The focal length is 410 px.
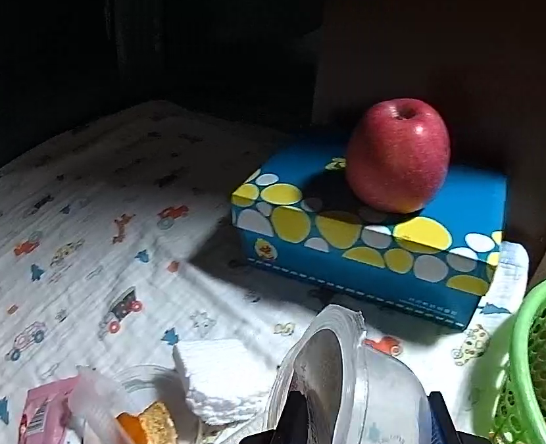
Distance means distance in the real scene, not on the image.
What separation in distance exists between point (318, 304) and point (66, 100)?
2.010ft

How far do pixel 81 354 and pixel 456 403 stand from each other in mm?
317

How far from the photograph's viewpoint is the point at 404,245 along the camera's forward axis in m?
0.287

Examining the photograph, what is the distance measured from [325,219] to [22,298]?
1.089 ft

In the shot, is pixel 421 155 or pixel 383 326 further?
pixel 383 326

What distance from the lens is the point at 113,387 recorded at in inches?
10.42

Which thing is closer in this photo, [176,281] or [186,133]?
[176,281]

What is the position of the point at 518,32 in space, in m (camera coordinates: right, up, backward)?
(0.207, 0.188, -0.294)

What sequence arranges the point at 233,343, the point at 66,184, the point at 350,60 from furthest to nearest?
1. the point at 66,184
2. the point at 350,60
3. the point at 233,343

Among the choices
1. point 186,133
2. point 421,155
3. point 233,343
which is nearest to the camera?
point 421,155

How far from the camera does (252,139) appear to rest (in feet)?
2.042

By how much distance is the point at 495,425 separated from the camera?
241mm

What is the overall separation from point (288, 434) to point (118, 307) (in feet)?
1.004

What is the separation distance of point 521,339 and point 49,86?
0.770 m

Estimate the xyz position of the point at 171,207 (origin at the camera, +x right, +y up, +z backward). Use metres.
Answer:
(-0.124, 0.021, -0.484)

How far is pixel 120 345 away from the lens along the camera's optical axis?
327mm

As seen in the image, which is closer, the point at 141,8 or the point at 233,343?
the point at 233,343

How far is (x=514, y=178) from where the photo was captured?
362 mm

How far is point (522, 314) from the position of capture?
0.847 ft

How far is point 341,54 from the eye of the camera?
16.35 inches

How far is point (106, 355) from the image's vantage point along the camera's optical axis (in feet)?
1.044

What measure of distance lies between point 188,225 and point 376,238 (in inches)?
9.16

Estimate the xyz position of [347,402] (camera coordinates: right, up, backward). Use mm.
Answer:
(18, -45, -92)
